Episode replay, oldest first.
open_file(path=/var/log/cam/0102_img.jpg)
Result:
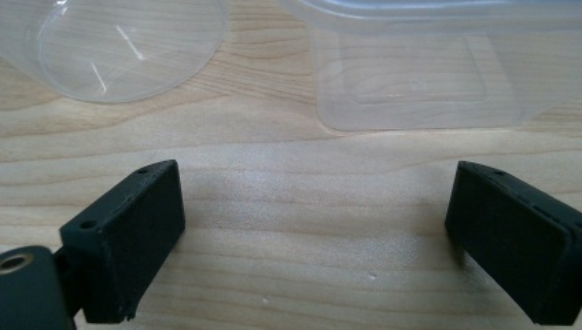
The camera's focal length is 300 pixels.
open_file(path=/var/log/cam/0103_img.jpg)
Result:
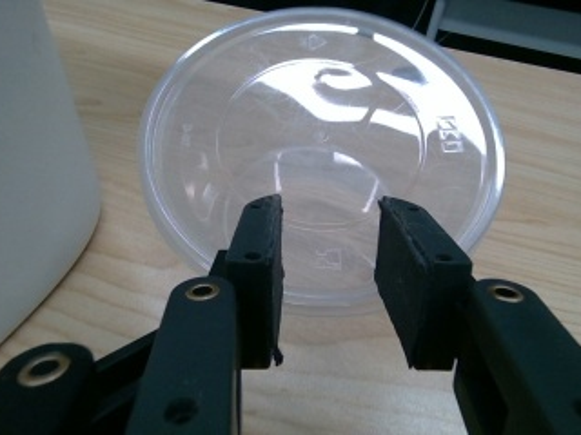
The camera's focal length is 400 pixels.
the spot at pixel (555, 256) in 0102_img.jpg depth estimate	5.8 cm
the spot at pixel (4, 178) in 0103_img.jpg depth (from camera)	13.2 cm
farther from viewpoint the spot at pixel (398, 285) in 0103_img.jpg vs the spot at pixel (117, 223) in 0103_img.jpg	The spot at pixel (117, 223) in 0103_img.jpg
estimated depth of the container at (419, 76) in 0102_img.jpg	12.8 cm
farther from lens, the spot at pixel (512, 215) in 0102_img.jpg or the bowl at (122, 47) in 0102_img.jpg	The bowl at (122, 47) in 0102_img.jpg
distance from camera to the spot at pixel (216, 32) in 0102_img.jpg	13.8 cm
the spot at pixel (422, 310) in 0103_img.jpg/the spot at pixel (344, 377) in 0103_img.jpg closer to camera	The spot at pixel (422, 310) in 0103_img.jpg
